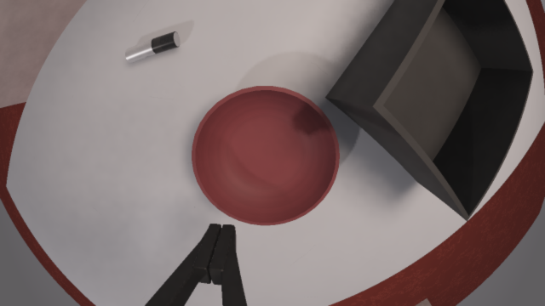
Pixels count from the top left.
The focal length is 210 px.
**Must the jaws be moved left so they line up with the bowl @ column 265, row 155?**
Nope

**Tell me whether the battery @ column 152, row 47 sits left of the fingers.**
Yep

**Right or left: which way to slide the gripper toward the bin @ column 441, row 93?**
Right

**What offset, measured in the gripper's frame, separates the fingertips from the surface at column 149, row 121?**
8.1 centimetres left, 6.4 centimetres up, 6.4 centimetres forward

**Which side of the fingers is the surface at column 84, row 25 on, and how far over?**
17.6 centimetres left

